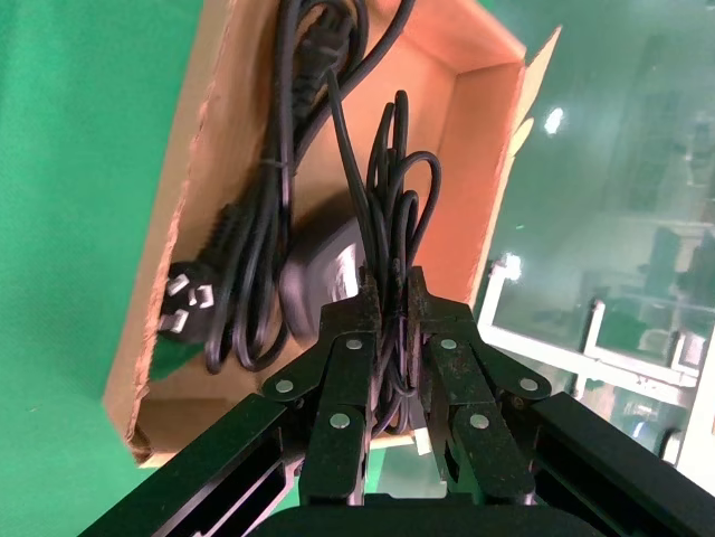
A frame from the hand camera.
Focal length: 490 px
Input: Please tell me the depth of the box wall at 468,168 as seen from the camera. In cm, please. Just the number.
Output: 31.6
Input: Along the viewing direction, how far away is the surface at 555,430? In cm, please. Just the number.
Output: 8.9
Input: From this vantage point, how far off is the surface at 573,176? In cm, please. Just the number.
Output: 50.1
